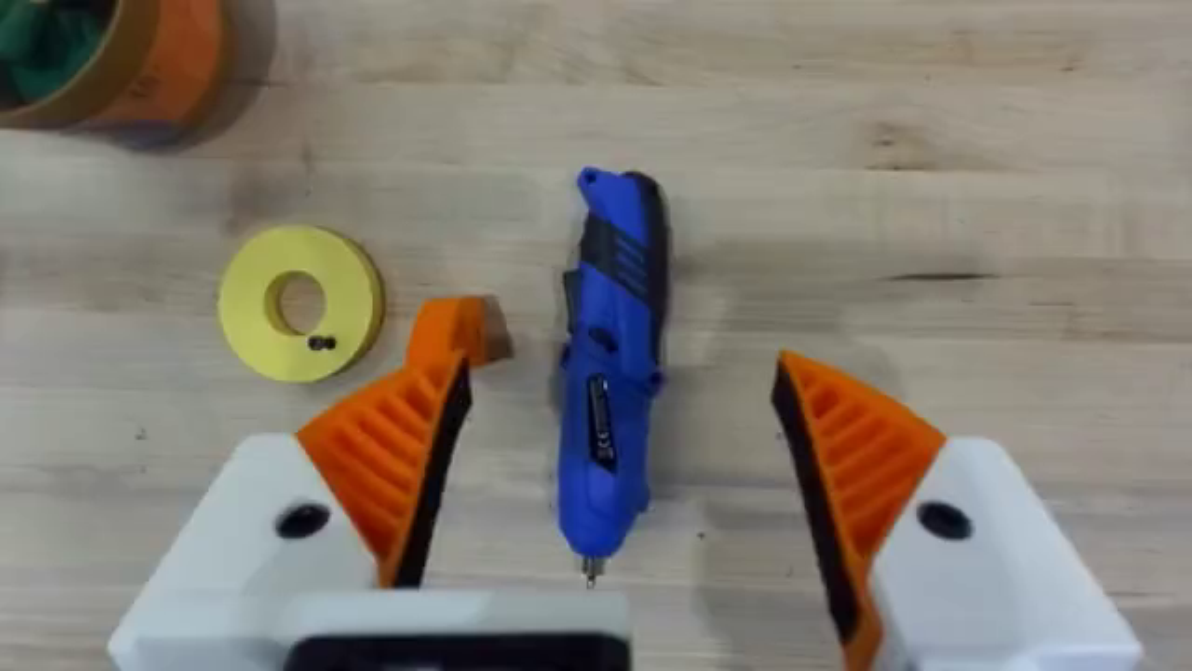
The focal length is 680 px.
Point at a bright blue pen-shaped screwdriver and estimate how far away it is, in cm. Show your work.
Location: (611, 390)
Edges: (598, 575), (623, 173)
Apparent size = √((623 − 598)² + (575 − 173)²) = 403 px
Real size ≈ 21.5 cm
Distance = focal length × real size ÷ apparent size = 680 × 21.5 ÷ 403 = 36.3 cm
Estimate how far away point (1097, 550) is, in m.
0.376
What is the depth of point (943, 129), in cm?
37.4
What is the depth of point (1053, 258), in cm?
37.3
